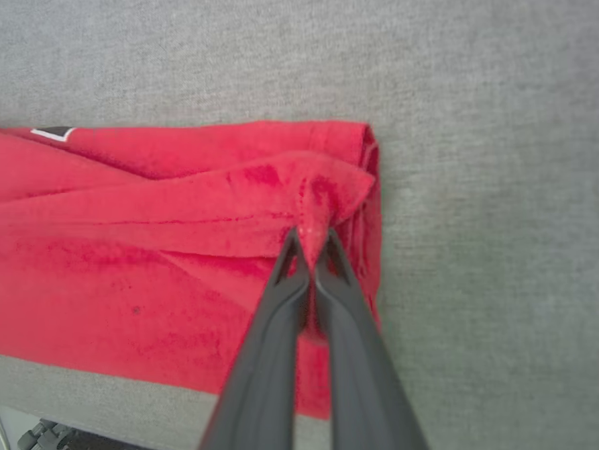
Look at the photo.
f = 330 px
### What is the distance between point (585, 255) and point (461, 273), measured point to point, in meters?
About 0.040 meters, straight-line.

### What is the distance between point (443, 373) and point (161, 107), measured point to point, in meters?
About 0.168 meters, straight-line.

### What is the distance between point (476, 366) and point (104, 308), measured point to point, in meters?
About 0.172 meters, straight-line.

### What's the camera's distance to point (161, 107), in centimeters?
Estimated at 15.7 centimeters.

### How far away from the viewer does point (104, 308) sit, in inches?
That's 6.7 inches.

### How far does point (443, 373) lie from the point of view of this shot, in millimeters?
Close to 123 millimeters.

